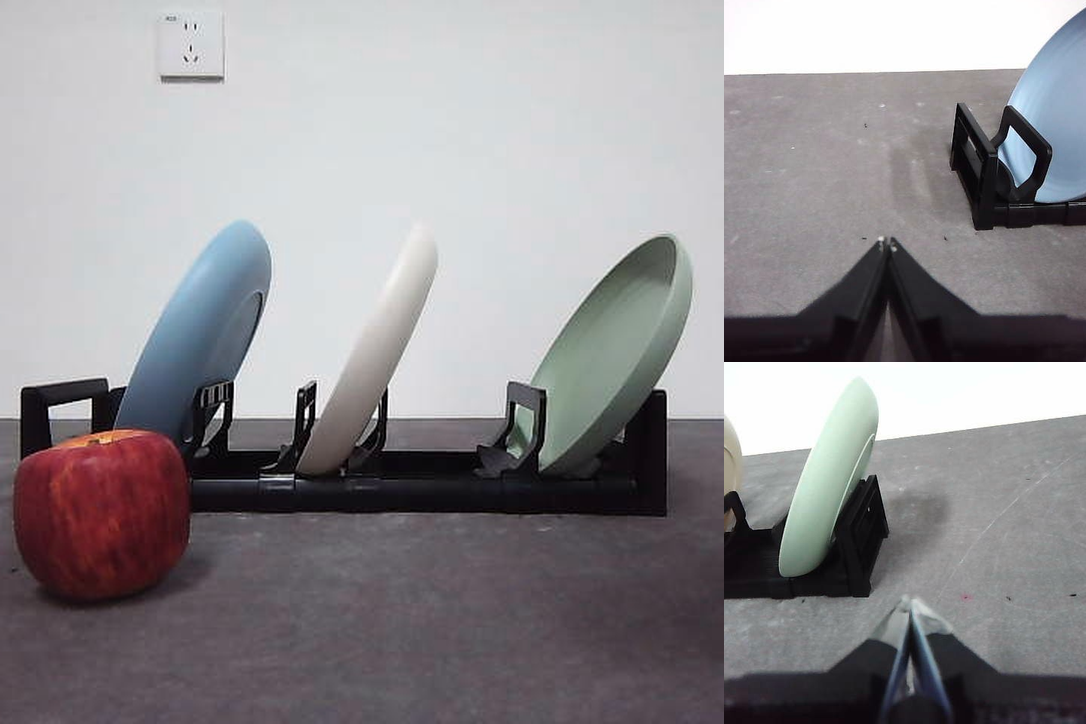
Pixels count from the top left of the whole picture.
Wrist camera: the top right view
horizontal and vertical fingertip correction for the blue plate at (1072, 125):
18.4cm right and 0.0cm up
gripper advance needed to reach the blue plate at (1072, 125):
22.8cm
